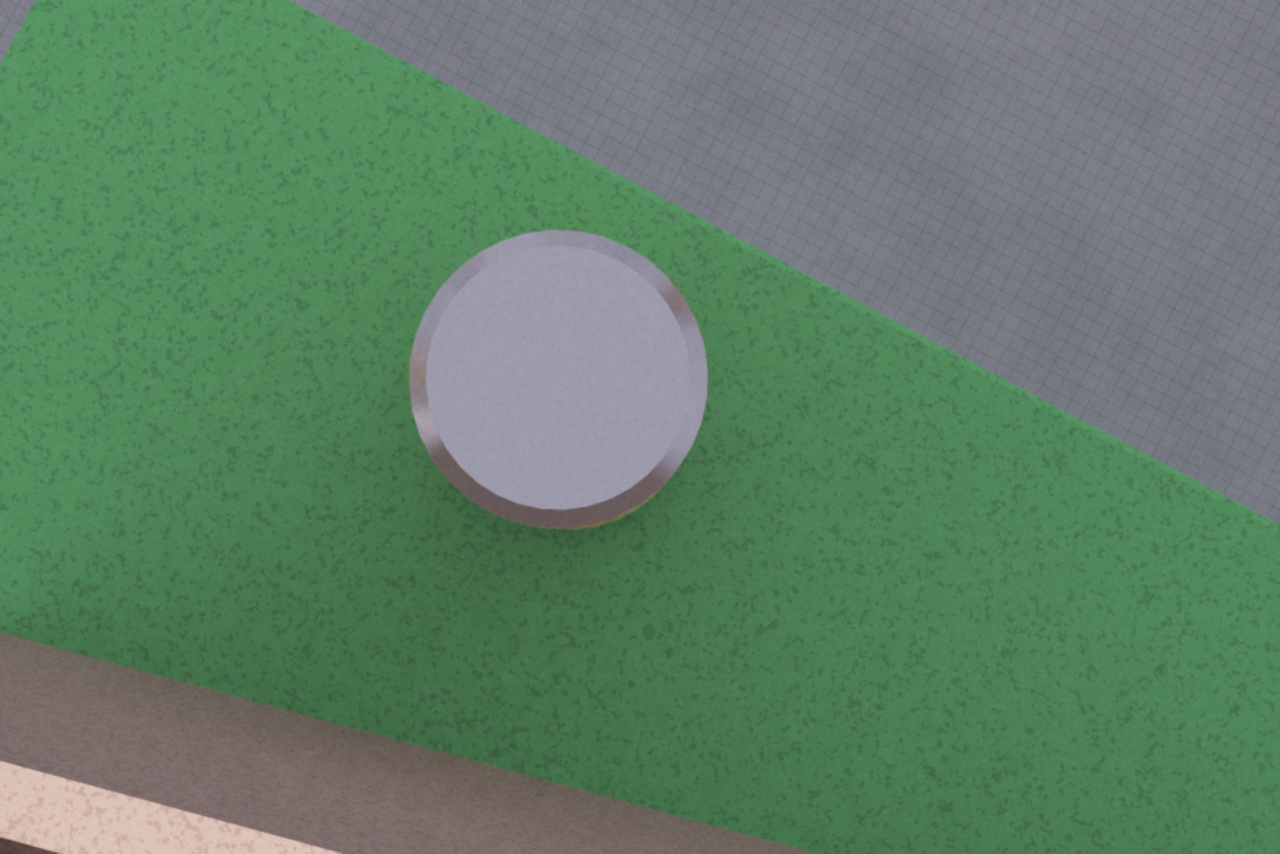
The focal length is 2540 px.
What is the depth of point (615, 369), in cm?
55.6
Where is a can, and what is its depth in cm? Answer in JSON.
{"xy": [558, 379], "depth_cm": 55.6}
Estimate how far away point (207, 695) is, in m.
0.657
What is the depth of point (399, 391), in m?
0.678
